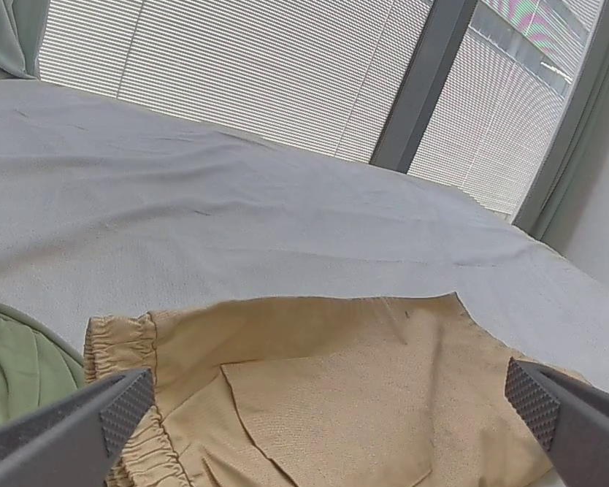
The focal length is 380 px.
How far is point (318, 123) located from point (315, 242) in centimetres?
86.8

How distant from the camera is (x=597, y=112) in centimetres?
155.5

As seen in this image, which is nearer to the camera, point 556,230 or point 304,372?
point 304,372

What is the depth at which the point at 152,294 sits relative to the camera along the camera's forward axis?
33.5cm

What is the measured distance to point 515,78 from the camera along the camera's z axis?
1.481 metres

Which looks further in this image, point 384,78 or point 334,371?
point 384,78

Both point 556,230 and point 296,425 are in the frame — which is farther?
point 556,230

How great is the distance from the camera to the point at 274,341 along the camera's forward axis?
0.270 m

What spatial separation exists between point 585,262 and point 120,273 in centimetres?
211.4

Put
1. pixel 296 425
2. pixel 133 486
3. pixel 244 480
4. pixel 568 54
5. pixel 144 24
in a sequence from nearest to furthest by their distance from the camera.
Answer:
1. pixel 133 486
2. pixel 244 480
3. pixel 296 425
4. pixel 144 24
5. pixel 568 54

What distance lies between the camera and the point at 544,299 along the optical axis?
2.260 feet

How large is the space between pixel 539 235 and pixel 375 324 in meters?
1.904

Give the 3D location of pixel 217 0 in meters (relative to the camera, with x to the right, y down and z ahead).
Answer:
(-0.268, -0.707, 0.955)

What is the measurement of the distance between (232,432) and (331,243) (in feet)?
1.378

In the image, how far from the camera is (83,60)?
889 mm

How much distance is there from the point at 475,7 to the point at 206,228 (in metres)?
1.332

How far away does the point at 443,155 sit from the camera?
1522 mm

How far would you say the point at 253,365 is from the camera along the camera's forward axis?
0.819ft

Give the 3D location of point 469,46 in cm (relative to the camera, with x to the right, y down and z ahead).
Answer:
(67.3, -78.4, 130.8)

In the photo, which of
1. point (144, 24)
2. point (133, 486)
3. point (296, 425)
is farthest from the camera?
point (144, 24)

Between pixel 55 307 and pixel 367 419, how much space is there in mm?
246

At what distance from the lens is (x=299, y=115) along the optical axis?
1281 mm

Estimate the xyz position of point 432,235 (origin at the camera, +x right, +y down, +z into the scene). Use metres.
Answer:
(0.284, -0.014, 0.815)
